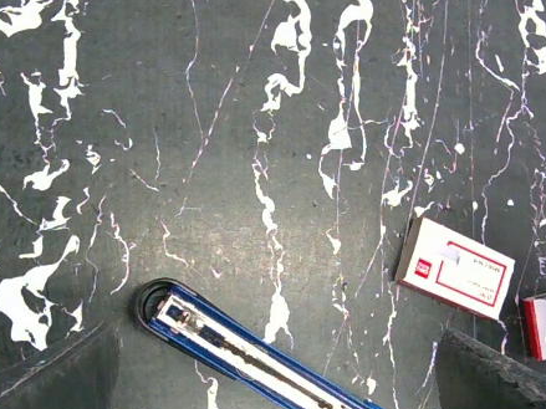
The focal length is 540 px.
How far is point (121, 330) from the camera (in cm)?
26.8
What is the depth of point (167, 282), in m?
0.255
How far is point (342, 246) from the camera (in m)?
0.304
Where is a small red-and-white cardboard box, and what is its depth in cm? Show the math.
Position in the image: (450, 266)
Opposite edges: (443, 300), (468, 238)
Size in the image = √((468 - 443)² + (300 - 238)²) = 67 px
Real size ≈ 4.0 cm
Distance = focal length × real size / size in the image = 540 × 4.0 / 67 = 32.2 cm
